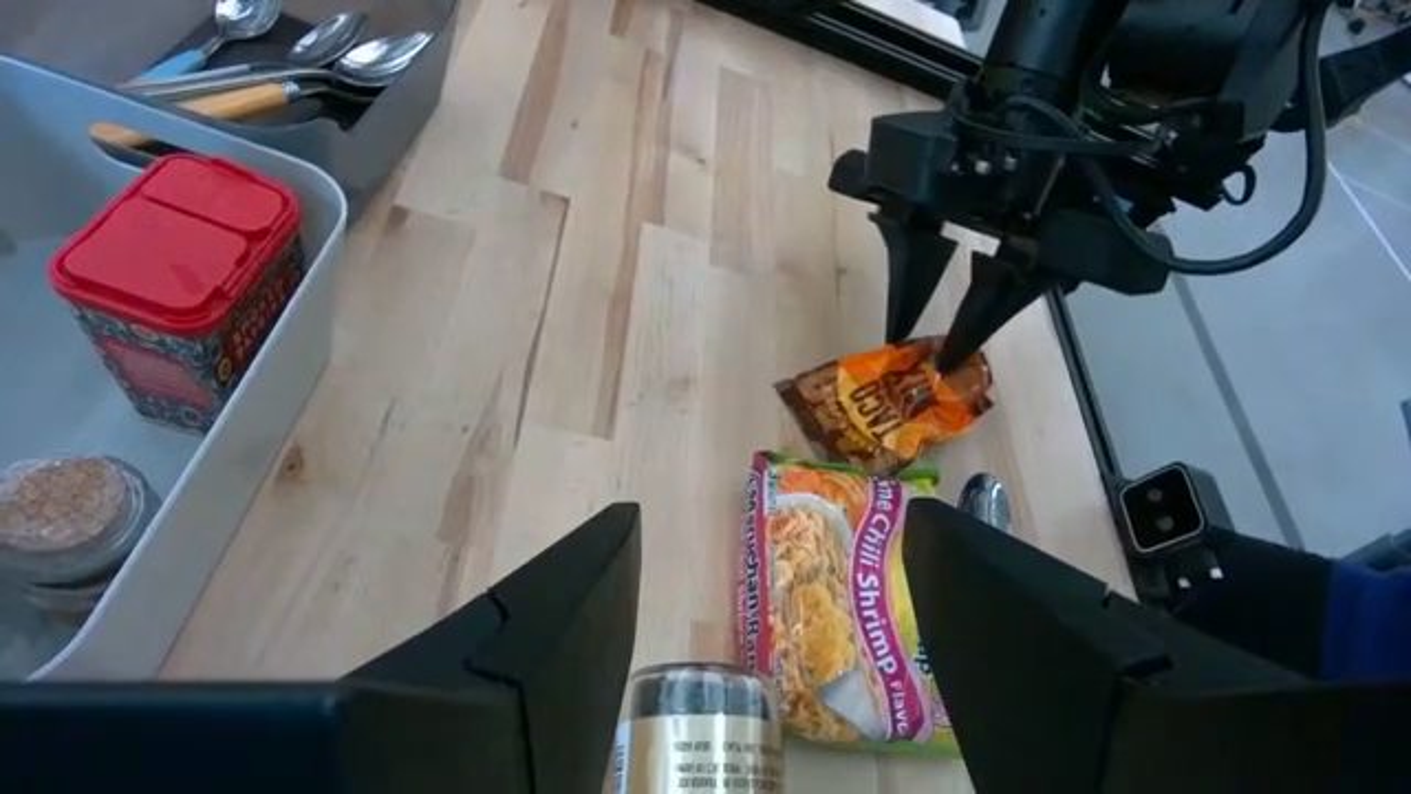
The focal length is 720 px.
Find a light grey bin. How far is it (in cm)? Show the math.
Position in the image: (67, 411)
Edge pixels: (174, 115), (174, 640)
Size in the image = 640 - 115 = 525 px
True size ≈ 18.1 cm
Depth = focal length * true size / size in the image = 720 * 18.1 / 525 = 24.8 cm
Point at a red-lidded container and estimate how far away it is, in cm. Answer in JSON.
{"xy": [179, 272], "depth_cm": 21.8}
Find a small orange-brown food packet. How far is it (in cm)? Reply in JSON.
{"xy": [874, 404], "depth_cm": 39.6}
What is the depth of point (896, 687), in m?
0.293
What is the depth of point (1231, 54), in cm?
29.3
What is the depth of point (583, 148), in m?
0.445
